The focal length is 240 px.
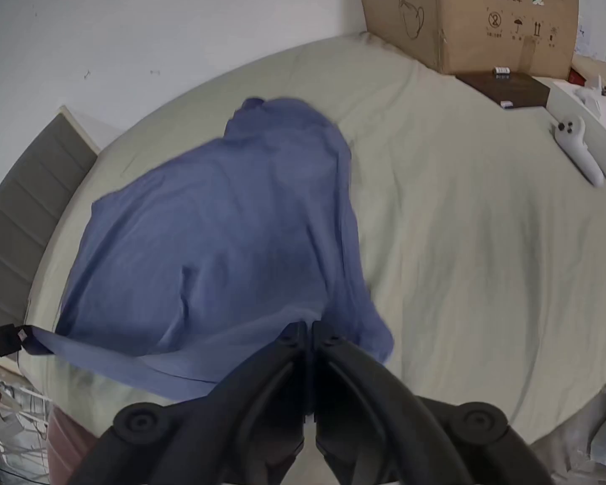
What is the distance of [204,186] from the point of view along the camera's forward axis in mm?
346

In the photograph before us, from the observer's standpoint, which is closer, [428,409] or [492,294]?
[428,409]

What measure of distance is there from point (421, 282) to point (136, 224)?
44.9 cm

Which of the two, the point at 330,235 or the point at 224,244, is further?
the point at 224,244

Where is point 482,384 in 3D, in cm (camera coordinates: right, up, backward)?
(14.7, -12.2, -13.8)

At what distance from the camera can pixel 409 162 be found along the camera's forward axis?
0.274 meters

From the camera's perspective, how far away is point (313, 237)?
0.799 ft

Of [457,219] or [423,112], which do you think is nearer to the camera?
[457,219]

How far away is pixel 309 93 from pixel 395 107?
19.8cm

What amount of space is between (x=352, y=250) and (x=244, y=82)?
683 millimetres

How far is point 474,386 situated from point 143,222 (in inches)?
19.74

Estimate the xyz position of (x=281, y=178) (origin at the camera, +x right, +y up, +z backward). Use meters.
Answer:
(-0.029, 0.084, -0.309)

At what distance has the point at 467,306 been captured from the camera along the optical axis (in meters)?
0.175

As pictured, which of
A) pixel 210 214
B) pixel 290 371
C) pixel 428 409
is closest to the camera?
pixel 428 409

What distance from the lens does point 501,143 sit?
24.4 cm

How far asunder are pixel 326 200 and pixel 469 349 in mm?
209

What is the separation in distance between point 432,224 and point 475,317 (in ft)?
0.341

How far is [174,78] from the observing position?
78.9cm

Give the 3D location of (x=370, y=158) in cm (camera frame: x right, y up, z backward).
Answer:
(8.9, 11.0, -29.5)

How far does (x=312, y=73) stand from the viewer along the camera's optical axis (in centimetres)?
51.1

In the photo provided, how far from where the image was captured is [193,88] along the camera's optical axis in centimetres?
83.5

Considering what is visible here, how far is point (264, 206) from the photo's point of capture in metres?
0.289

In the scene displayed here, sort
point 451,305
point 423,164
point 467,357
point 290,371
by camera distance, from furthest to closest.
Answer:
point 423,164 > point 451,305 > point 467,357 > point 290,371
